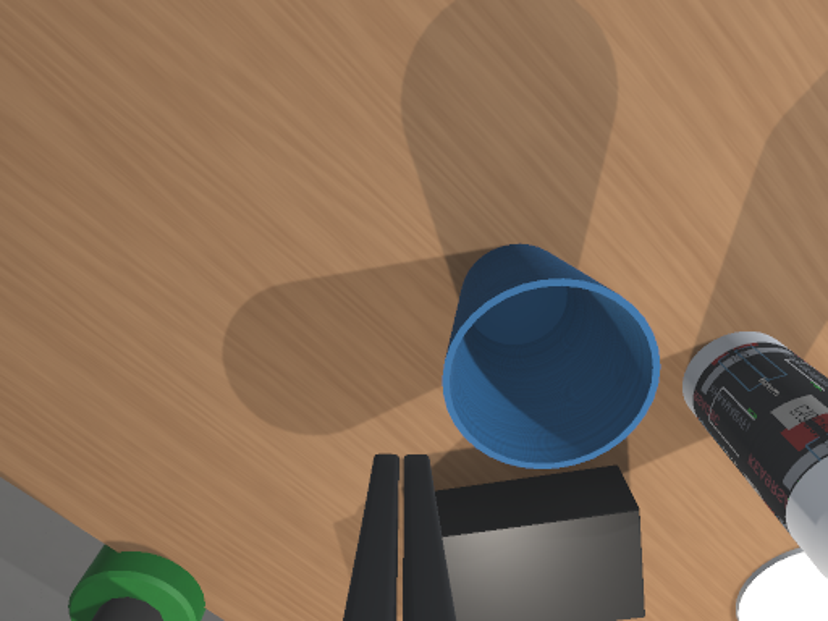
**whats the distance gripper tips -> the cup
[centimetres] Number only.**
20.6

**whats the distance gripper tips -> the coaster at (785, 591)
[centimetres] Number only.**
42.1

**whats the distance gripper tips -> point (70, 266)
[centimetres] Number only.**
28.4

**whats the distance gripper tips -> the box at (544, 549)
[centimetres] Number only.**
26.0

